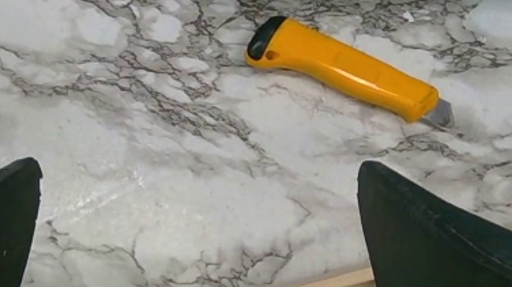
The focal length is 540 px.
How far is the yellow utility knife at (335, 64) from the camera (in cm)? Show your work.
Physical span ≈ 14.0 cm
Edges: (254, 35), (450, 106)
Span in pixels = √((450 − 254)² + (106 − 35)²) = 208 px
Depth = focal length × physical span / span in pixels = 540 × 14.0 / 208 = 36.3 cm
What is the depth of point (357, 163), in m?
0.344
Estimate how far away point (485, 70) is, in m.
0.370
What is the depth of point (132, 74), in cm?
35.2
